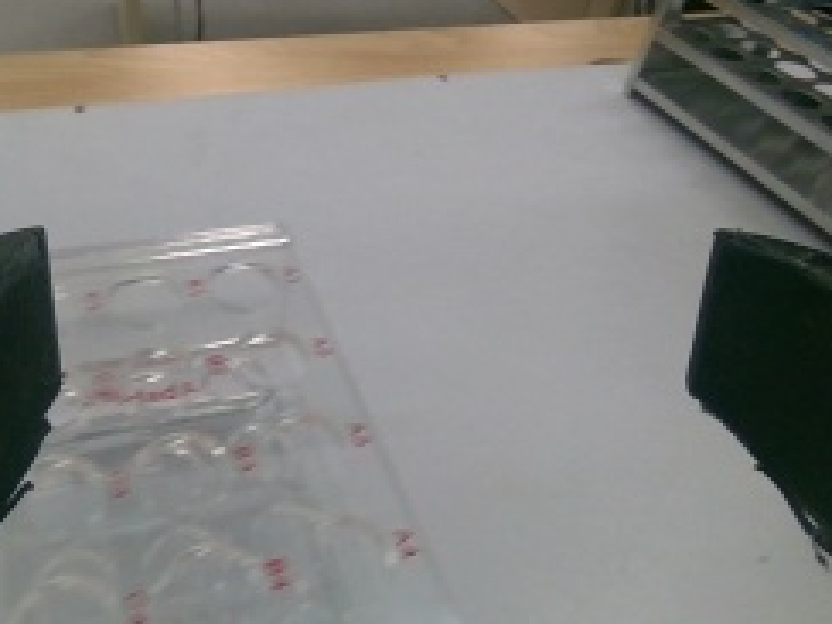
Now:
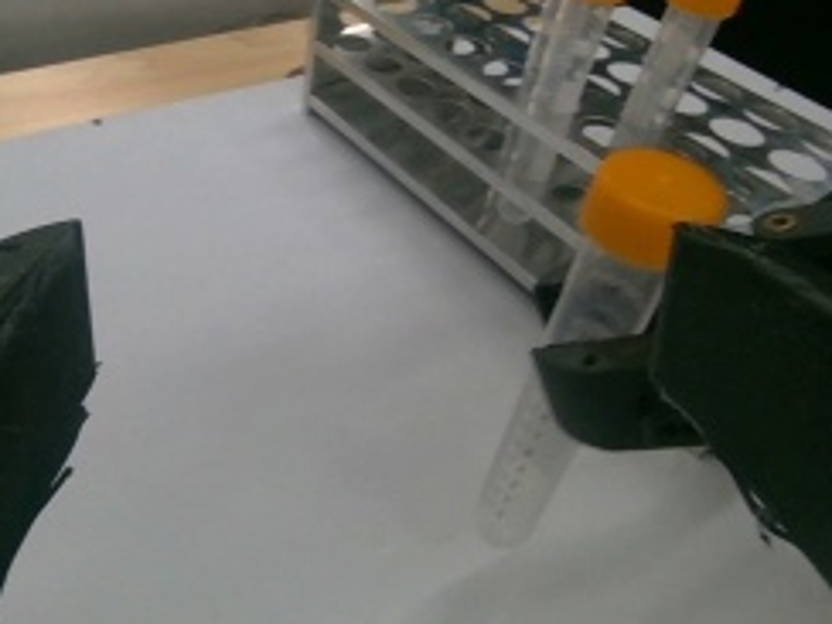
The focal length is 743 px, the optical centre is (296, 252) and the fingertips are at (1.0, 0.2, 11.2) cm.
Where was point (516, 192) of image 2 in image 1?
out of view
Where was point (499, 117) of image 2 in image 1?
out of view
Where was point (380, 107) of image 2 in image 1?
[723, 90]
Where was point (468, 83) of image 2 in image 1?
out of view
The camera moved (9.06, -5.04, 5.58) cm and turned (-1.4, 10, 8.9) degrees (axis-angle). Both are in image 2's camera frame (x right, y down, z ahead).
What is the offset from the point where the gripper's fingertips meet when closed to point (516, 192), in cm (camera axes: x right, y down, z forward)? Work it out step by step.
Same point in image 1: out of view, so can't triangulate
Estimated depth ≈ 28.1 cm
Right of the camera = (x − centre x) × depth / focal length = (516 − 296) × 28.1 / 743 = 8.3 cm
Down from the camera = (y − centre y) × depth / focal length = (192 − 252) × 28.1 / 743 = -2.3 cm
From the fingertips = (right, down, depth) − fingertips = (8.3, -2.3, 28.1) − (1.0, 0.2, 11.2) = (7.3, -2.5, 16.9) cm
Between the fingers? no
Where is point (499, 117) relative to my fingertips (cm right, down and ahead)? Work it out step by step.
Same point in image 1: out of view, so can't triangulate
Estimated depth ≈ 29.6 cm
Right of the camera = (x − centre x) × depth / focal length = (499 − 296) × 29.6 / 743 = 8.1 cm
Down from the camera = (y − centre y) × depth / focal length = (117 − 252) × 29.6 / 743 = -5.4 cm
From the fingertips = (right, down, depth) − fingertips = (8.1, -5.4, 29.6) − (1.0, 0.2, 11.2) = (7.1, -5.6, 18.4) cm
Between the fingers? no
